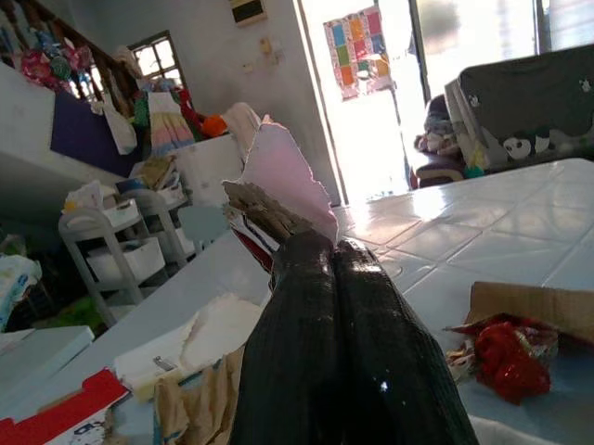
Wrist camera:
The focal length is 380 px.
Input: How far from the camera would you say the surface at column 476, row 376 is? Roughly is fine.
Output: About 25 centimetres from the camera.
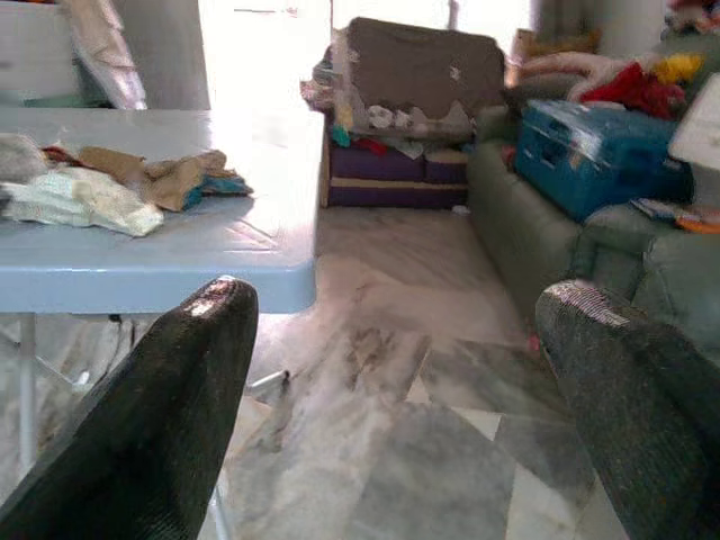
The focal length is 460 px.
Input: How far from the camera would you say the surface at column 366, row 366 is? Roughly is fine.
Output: About 136 centimetres from the camera.
